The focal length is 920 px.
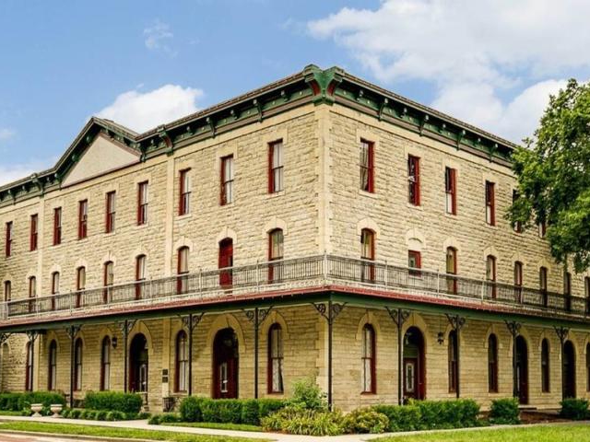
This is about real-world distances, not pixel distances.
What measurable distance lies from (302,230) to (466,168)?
9.20 metres

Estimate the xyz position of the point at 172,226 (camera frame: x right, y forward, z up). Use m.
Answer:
(-4.73, 36.04, -0.20)

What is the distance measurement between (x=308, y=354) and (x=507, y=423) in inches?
290

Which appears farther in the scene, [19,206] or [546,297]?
[19,206]

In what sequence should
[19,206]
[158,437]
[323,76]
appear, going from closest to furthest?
[158,437], [323,76], [19,206]

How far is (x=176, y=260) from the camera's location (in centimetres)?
3546

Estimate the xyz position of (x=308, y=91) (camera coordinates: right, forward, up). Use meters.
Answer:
(0.45, 30.56, 4.31)

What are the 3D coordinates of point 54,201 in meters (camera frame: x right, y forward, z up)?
(-11.34, 44.23, 0.94)

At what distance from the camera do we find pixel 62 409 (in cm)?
3579

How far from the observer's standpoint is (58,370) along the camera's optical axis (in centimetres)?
4152

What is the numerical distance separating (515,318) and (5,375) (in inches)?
1024

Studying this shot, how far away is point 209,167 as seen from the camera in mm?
34598

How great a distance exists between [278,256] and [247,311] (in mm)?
2127

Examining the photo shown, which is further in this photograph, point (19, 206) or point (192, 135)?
point (19, 206)

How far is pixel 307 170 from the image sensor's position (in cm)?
3030

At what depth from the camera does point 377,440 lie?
22.4m

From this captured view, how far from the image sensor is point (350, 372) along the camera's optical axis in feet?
95.2

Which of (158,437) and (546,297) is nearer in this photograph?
(158,437)

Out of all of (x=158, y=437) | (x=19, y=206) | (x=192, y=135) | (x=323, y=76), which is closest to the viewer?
(x=158, y=437)

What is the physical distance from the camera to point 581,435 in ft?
80.7

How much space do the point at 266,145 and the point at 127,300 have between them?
31.4ft

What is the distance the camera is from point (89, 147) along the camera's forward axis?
139 feet

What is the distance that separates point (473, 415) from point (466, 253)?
7.68 m
